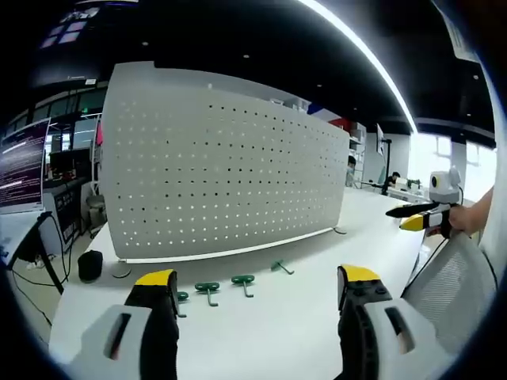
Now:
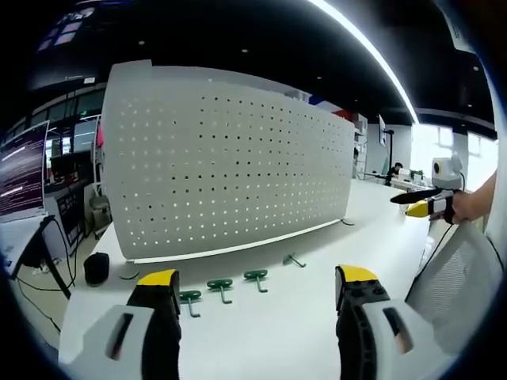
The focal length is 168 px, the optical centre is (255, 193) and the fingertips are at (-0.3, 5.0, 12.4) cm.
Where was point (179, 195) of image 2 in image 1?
[172, 198]
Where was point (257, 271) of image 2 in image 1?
[244, 276]
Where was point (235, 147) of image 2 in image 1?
[229, 154]
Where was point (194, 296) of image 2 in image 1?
[181, 297]
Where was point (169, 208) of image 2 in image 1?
[162, 211]
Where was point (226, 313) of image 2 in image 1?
[215, 315]
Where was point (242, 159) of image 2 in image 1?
[234, 166]
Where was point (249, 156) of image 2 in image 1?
[241, 163]
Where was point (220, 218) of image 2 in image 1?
[211, 223]
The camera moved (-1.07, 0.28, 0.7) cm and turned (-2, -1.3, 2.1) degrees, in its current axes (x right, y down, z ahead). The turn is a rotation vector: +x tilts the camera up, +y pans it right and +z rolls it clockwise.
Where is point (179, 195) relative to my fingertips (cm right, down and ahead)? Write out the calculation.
Same point in image 1: (172, 198)
Lens distortion: small
Without the rotation = (172, 198) rotated by (2, 1.3, -2.1) degrees = (177, 195)
Shift in x = 177 − 179 = -2 px, too small to triangulate
Estimated depth ≈ 29.5 cm
Right of the camera ≈ -14.5 cm
Down from the camera ≈ 0.4 cm
Offset = (right, down, depth) − fingertips = (-14.5, 0.4, 29.5) − (-0.3, 5.0, 12.4) = (-14.2, -4.6, 17.1) cm
Between the fingers? no
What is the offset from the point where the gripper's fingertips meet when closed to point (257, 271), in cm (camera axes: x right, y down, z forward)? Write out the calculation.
Same point in image 1: (244, 276)
Lens distortion: small
Without the rotation = (244, 276) rotated by (2, 1.3, -2.1) degrees = (251, 269)
Shift in x = 251 − 257 = -6 px, too small to triangulate
Estimated depth ≈ 28.5 cm
Right of the camera ≈ 0.4 cm
Down from the camera ≈ 14.3 cm
Offset = (right, down, depth) − fingertips = (0.4, 14.3, 28.5) − (-0.3, 5.0, 12.4) = (0.7, 9.3, 16.1) cm
Between the fingers? no
